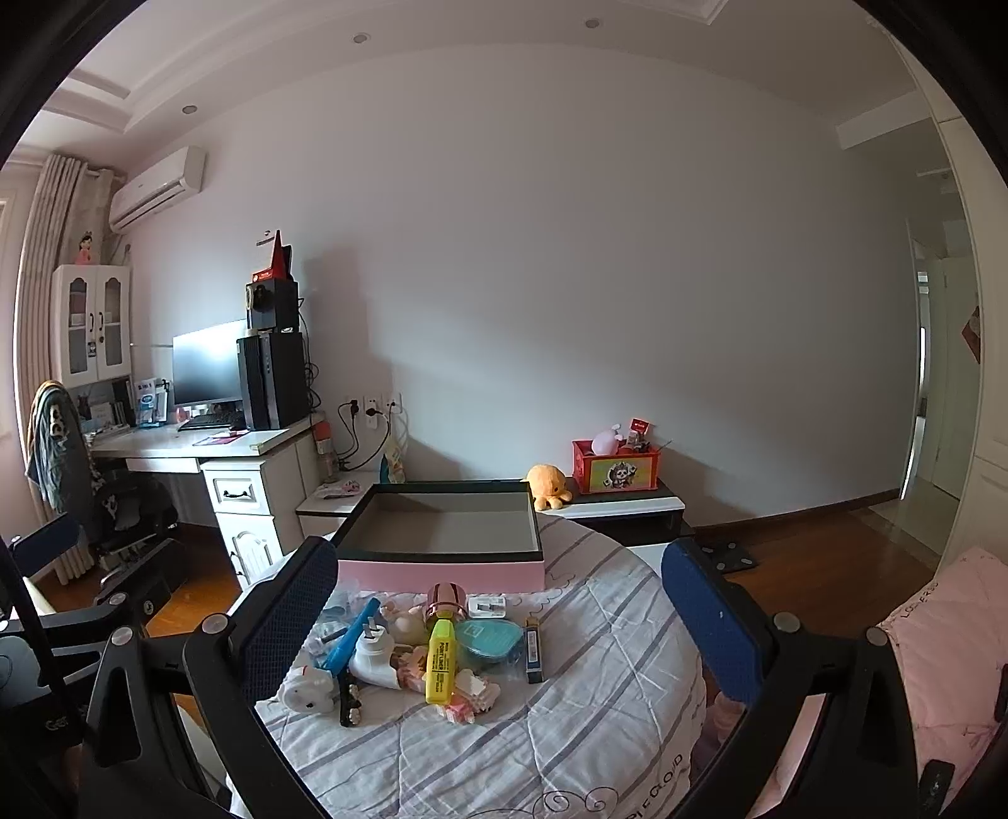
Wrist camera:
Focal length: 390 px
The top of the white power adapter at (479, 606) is 3.7 cm above the table.
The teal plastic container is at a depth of 33.7 cm.
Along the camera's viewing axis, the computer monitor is 142.5 cm out.
